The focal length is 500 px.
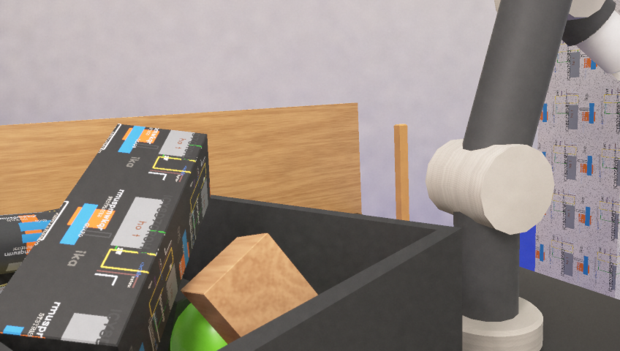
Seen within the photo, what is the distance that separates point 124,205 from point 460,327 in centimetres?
27.1

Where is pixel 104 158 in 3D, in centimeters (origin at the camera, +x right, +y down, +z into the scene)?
(-14.9, -1.2, 36.1)

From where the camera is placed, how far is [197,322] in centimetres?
36.1

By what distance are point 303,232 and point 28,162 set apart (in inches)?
23.54

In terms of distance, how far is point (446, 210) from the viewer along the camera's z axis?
55.2 centimetres

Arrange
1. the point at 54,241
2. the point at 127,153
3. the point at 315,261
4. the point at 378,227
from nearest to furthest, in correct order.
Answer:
1. the point at 54,241
2. the point at 127,153
3. the point at 378,227
4. the point at 315,261

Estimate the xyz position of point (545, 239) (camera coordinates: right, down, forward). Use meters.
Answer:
(0.764, 0.207, 1.618)

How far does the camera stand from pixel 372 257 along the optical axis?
0.427 metres

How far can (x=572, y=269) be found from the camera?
5.075ft

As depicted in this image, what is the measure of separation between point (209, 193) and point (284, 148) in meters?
0.632

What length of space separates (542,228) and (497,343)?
1263 mm

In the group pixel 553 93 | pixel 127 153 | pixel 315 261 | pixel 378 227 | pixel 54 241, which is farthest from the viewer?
pixel 553 93

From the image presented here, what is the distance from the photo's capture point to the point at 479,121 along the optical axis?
50.9 cm

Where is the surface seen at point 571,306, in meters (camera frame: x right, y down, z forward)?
(0.326, 0.164, 0.622)

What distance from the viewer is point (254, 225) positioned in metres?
0.515

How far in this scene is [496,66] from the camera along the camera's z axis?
0.504 metres

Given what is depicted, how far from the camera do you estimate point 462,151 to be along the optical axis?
52.1 centimetres

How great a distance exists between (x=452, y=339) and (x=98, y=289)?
0.850ft

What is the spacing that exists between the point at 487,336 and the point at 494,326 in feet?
0.055

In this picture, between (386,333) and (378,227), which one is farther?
(378,227)

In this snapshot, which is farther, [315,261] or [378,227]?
[315,261]

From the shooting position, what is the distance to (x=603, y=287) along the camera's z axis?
4.800 feet

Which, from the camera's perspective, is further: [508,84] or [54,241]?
[508,84]
